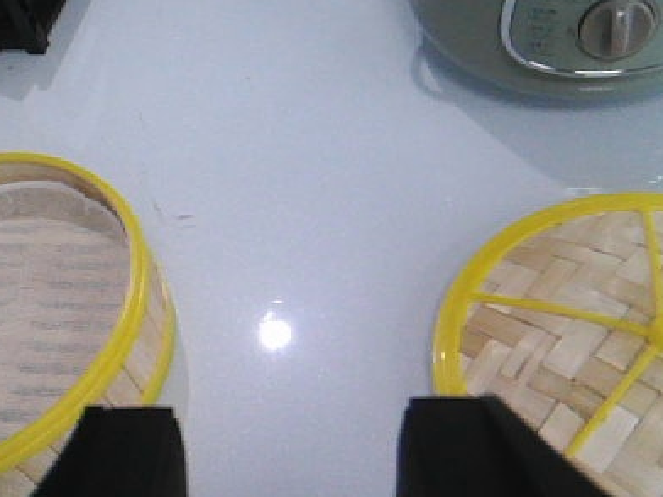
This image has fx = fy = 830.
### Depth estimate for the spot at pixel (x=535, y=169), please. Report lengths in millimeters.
548 mm

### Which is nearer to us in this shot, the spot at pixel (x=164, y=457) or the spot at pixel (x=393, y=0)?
the spot at pixel (x=164, y=457)

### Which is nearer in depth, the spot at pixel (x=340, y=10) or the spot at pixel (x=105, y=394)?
the spot at pixel (x=105, y=394)

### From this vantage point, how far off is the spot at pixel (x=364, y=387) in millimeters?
470 mm

